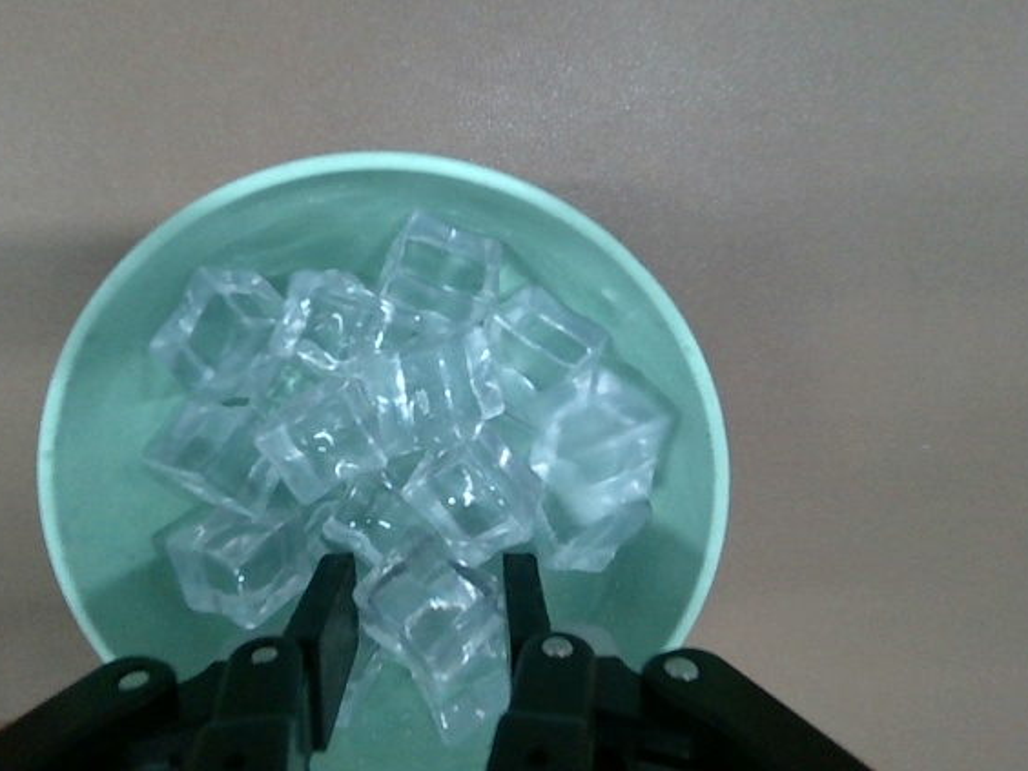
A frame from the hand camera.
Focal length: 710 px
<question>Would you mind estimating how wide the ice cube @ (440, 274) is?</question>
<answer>Somewhere near 0.025 metres.</answer>
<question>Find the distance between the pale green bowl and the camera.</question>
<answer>The camera is 0.144 metres from the pale green bowl.</answer>
